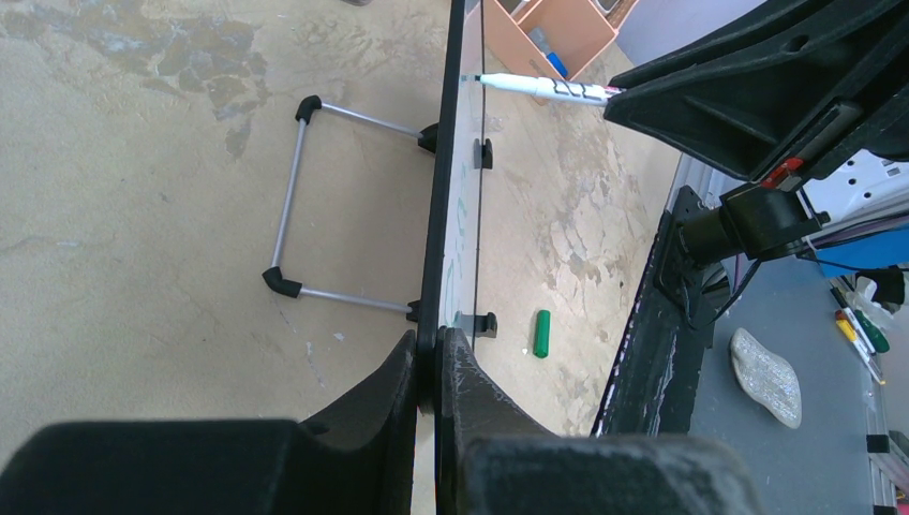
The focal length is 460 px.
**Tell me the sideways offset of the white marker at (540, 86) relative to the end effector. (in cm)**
right: 4.8 cm

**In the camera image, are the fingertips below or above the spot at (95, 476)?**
above

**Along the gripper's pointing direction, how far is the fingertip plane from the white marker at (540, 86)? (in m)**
about 0.140 m

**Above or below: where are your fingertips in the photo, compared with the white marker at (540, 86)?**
below

